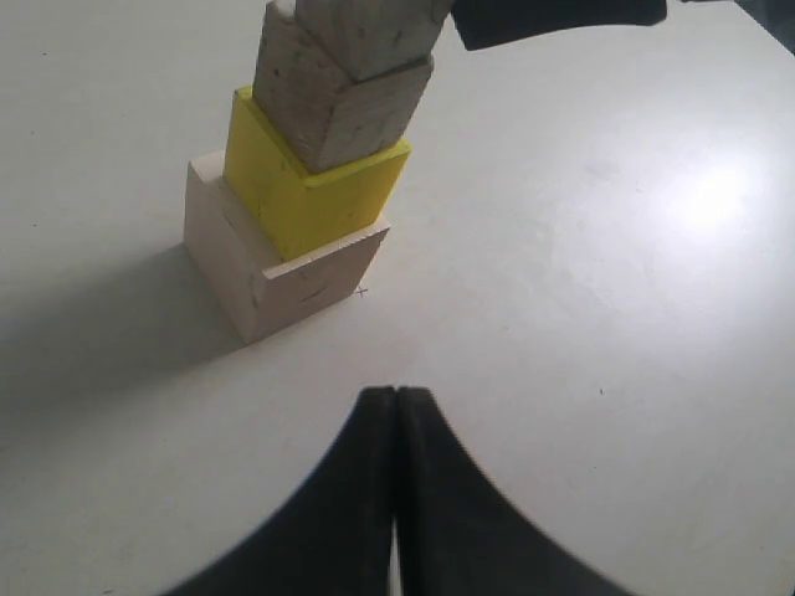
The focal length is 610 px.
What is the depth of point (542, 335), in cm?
43.2
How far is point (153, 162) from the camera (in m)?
0.41
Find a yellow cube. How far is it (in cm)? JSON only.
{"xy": [304, 210], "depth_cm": 26.9}
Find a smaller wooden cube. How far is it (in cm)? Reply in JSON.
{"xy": [266, 292], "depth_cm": 30.5}
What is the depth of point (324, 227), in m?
0.29
